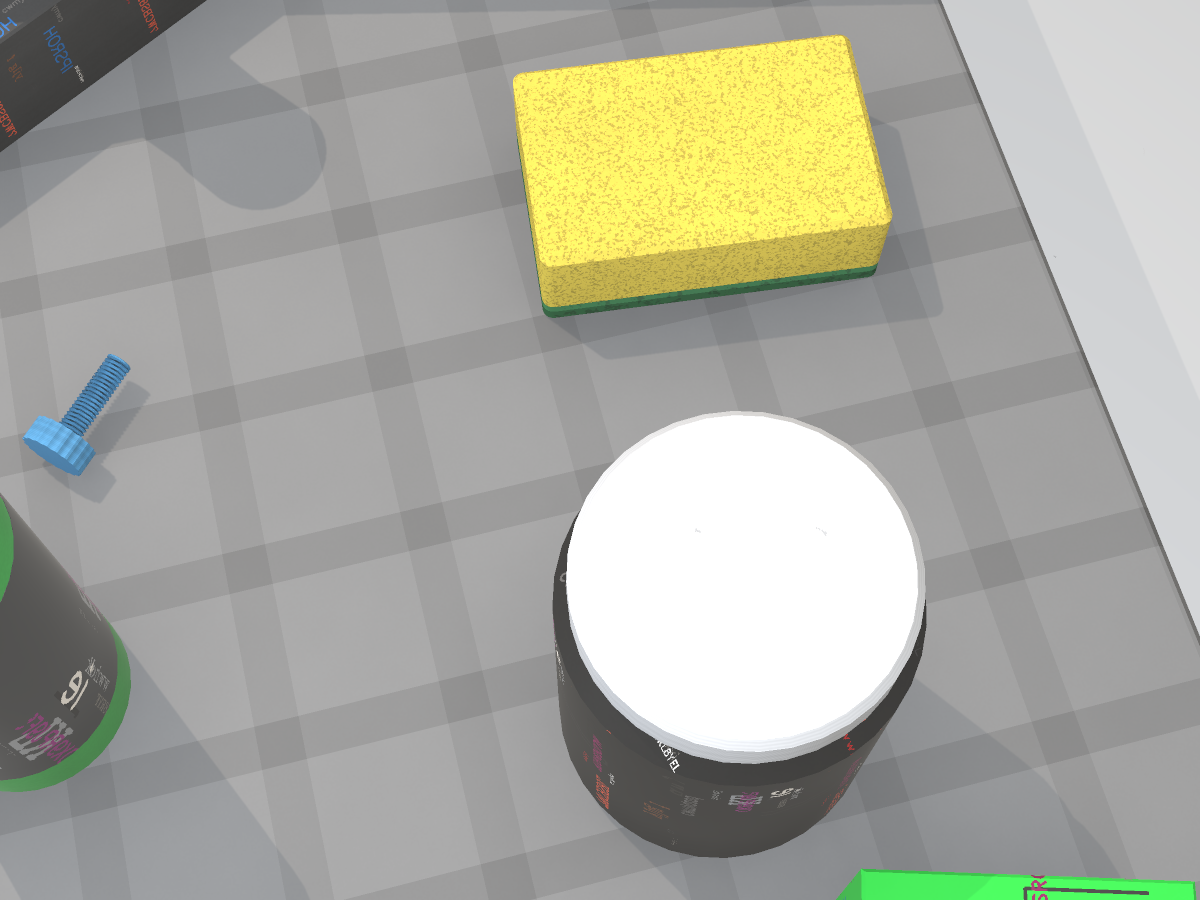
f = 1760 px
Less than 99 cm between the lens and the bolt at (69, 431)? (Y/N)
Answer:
Y
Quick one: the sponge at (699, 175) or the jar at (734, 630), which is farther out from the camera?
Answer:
the sponge
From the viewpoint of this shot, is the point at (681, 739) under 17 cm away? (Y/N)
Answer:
N
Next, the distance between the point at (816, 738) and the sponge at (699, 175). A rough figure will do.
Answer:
20 cm
